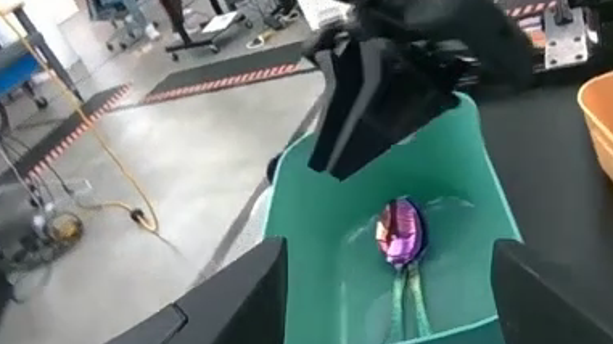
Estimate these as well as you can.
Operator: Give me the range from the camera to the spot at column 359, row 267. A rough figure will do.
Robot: 20 in
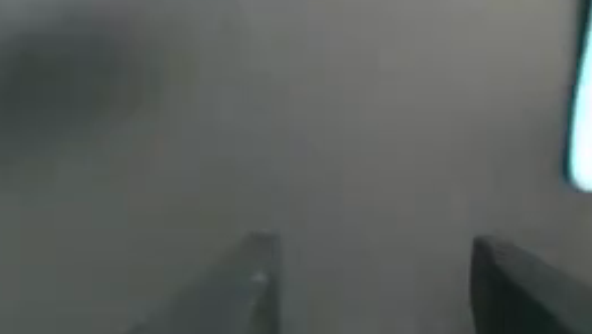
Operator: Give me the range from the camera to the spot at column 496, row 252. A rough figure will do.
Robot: 4 in
